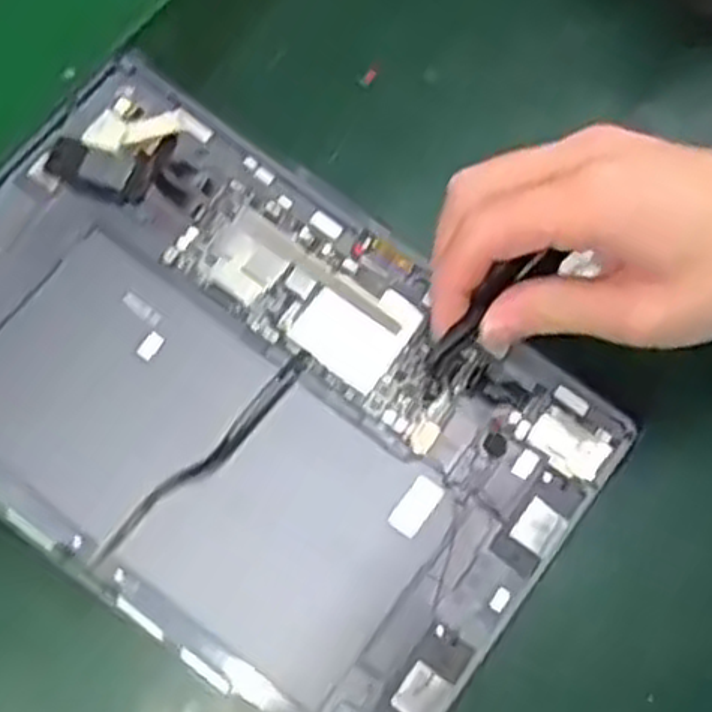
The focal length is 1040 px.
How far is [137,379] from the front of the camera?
0.391 m

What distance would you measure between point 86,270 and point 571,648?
0.241 metres

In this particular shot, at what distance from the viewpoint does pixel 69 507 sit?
0.374 meters

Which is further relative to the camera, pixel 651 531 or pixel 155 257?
pixel 651 531

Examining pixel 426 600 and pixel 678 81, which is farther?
pixel 678 81

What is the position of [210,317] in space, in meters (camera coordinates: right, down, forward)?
(-0.055, -0.015, 0.397)

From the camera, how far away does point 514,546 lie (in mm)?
375

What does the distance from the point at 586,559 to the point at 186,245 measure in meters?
0.209

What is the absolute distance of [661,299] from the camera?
12.81 inches

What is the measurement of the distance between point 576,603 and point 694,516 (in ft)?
0.260

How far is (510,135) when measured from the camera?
1.702ft

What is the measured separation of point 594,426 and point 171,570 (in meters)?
0.163

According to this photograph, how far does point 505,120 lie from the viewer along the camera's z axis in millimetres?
513

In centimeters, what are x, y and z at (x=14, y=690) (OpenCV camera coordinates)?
(-12.2, 12.0, 37.8)

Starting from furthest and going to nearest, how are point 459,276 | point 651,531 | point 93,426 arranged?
point 651,531
point 93,426
point 459,276

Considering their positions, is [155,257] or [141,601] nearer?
[141,601]

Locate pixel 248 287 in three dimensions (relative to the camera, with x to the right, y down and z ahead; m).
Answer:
(-0.041, -0.026, 0.400)

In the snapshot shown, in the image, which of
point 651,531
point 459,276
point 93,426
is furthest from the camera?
point 651,531

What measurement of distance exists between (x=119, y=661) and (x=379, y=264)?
0.175 metres

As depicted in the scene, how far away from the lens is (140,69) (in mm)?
420

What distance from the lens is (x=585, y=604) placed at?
16.67 inches

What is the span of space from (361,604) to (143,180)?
18.2cm

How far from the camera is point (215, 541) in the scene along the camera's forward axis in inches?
14.80
